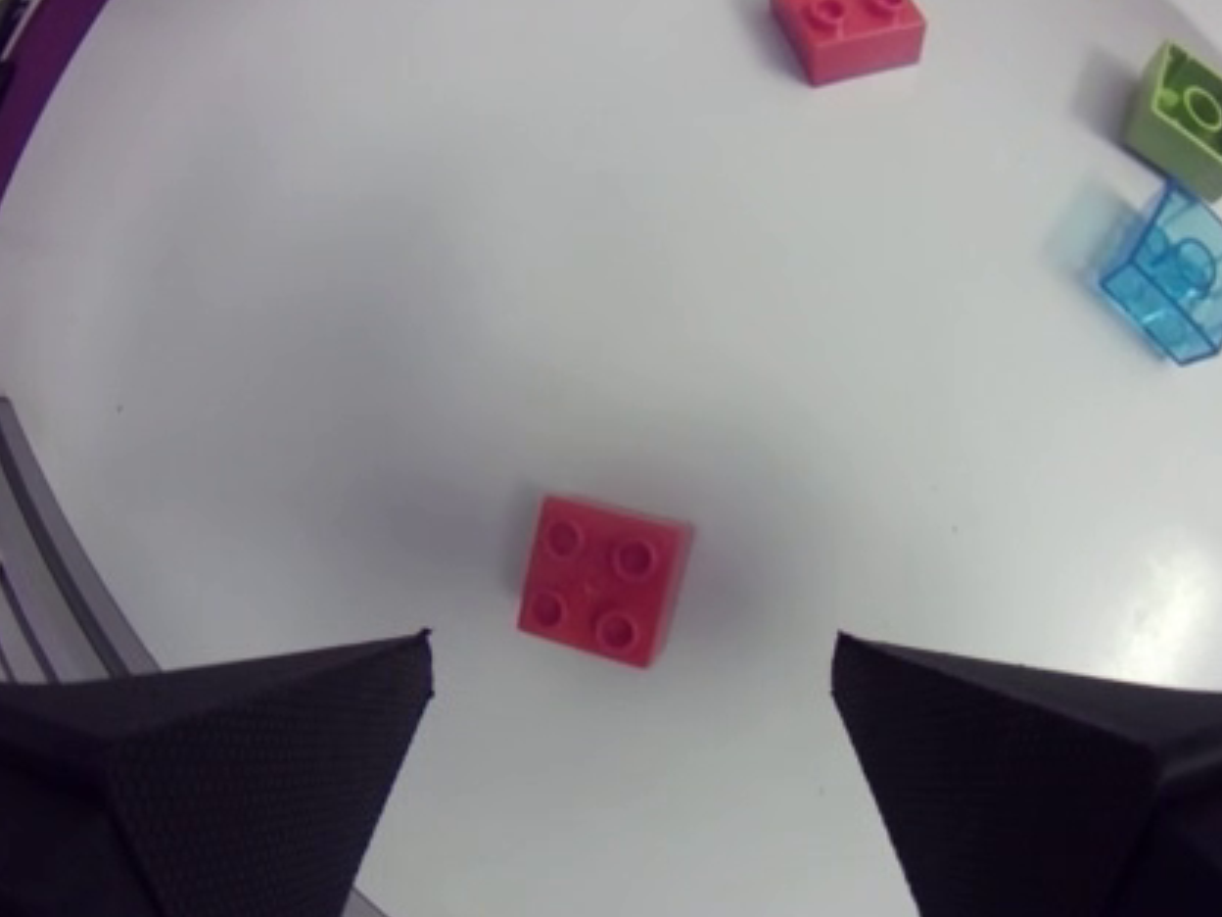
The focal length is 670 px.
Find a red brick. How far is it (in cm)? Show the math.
Pixel: (606, 577)
Endpoints: (528, 564), (677, 599)
Size in the image = √((677 - 528)² + (599 - 564)²) = 153 px
True size ≈ 3.3 cm
Depth = focal length · true size / size in the image = 670 · 3.3 / 153 = 14.5 cm
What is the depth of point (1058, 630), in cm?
13.5
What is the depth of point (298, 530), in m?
0.183
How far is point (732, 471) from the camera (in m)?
0.154
